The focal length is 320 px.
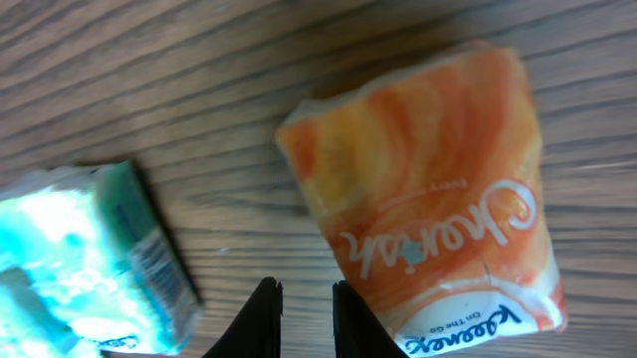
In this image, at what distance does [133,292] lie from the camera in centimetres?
11.0

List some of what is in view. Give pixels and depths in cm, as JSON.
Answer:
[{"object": "teal tissue pack", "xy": [81, 260], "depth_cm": 10.2}, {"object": "orange tissue pack", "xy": [428, 199], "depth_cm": 7.7}]

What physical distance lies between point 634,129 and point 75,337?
7.74 inches

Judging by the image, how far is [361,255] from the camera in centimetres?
8.3

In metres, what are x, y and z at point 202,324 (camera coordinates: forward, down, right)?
(0.149, 0.068, -0.052)

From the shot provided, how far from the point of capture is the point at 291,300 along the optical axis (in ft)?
0.426

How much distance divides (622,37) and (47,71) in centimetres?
16.8

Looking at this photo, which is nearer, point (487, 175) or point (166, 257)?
point (487, 175)

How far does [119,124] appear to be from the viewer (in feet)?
0.373

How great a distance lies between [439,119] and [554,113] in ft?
0.113

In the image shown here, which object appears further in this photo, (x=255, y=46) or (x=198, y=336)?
(x=198, y=336)

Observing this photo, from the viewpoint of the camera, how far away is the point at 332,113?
0.077 meters

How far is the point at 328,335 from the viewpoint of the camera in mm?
133

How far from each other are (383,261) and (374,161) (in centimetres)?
2.5

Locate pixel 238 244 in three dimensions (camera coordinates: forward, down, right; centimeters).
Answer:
(12.4, 2.6, -3.0)

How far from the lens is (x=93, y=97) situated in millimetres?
112

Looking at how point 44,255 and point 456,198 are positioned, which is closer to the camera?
point 456,198

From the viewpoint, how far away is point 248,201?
0.115m
